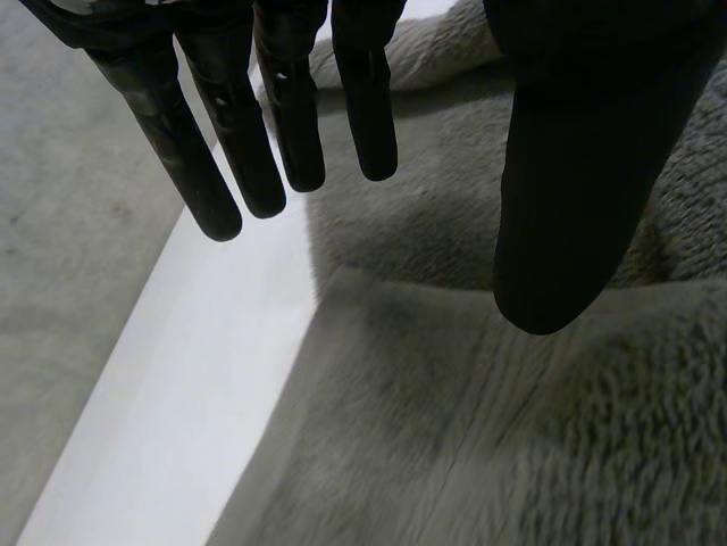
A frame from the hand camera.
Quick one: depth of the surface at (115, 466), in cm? about 42.8 centimeters
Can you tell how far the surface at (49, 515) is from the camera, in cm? about 46.7 centimeters
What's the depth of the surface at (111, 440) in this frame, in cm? about 45.9 centimeters
